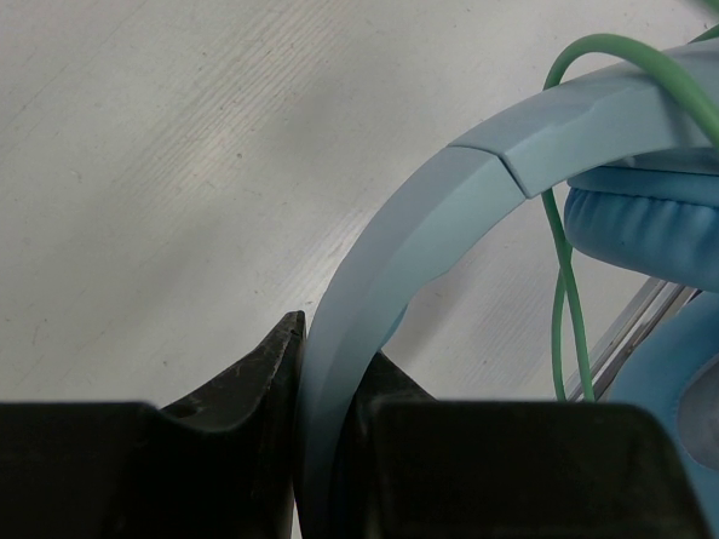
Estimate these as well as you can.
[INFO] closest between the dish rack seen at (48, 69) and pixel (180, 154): Not in the image
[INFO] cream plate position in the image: Not found
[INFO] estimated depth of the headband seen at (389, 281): 0.082 metres
